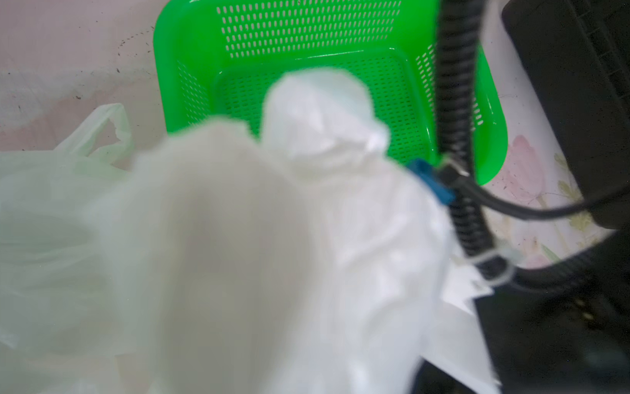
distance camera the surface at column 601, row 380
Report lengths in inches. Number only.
3.6
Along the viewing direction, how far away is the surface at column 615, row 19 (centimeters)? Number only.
32.5
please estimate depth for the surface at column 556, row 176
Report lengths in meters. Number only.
0.430
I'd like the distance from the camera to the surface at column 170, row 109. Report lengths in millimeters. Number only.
249
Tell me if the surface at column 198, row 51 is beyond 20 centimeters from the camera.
Yes.
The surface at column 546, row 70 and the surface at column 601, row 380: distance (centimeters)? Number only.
49.4
